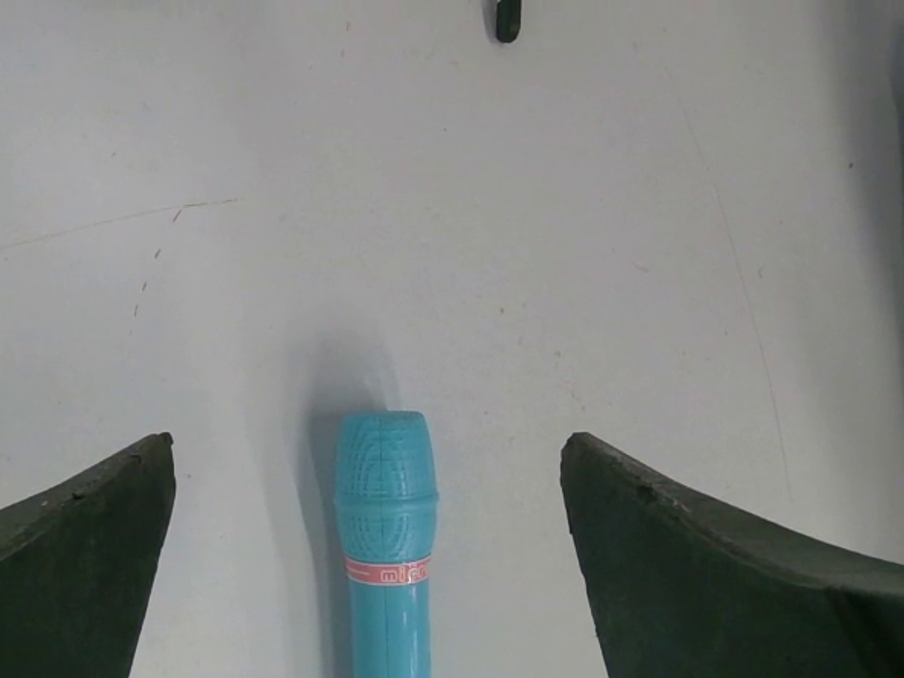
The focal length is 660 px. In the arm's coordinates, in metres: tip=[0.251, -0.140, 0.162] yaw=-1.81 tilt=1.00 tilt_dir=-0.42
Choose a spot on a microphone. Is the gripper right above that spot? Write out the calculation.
Microphone: pixel (385, 492)
Going straight down, the gripper lands at: (280, 443)
Error right in the picture ~ 0.037 m
Error up in the picture ~ -0.020 m
Picture right, in the arm's axes = (cos(yaw), sin(yaw)) = (cos(-1.81), sin(-1.81)) = (-0.237, -0.972)
Picture up, in the arm's axes = (-sin(yaw), cos(yaw)) = (0.972, -0.237)
Move = error right * picture right + error up * picture up = 0.037 * (-0.237, -0.972) + (-0.020) * (0.972, -0.237) = (-0.028, -0.031) m
Goal = tip + move = (0.251, -0.140) + (-0.028, -0.031) = (0.223, -0.171) m
Length of the move = sqrt((-0.028)**2 + (-0.031)**2) = 0.042 m
Lined up (within 0.02 m)? 0.042 >= 0.02, so no
